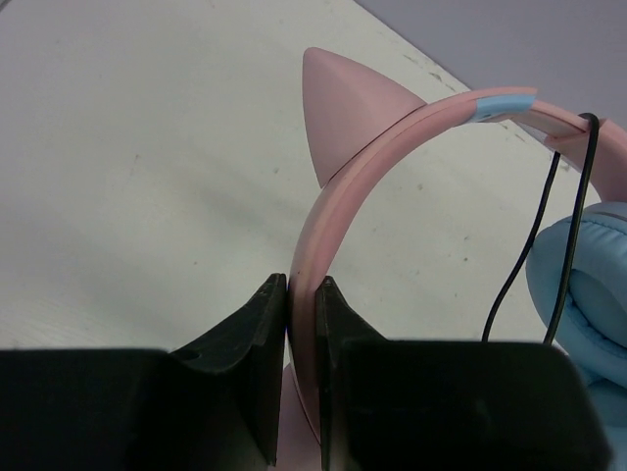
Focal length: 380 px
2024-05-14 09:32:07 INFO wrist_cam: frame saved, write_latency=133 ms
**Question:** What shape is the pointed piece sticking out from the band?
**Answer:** Roughly a triangle or cone

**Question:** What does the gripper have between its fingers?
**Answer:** It has the curved band of what looks like a pair of headphones between its fingers.

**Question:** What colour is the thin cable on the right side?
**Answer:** The thin cable is black.

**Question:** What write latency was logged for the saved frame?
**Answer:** 133 ms

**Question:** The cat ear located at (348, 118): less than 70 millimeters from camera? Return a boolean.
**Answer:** false

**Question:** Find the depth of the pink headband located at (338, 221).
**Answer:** approximately 124 millimeters

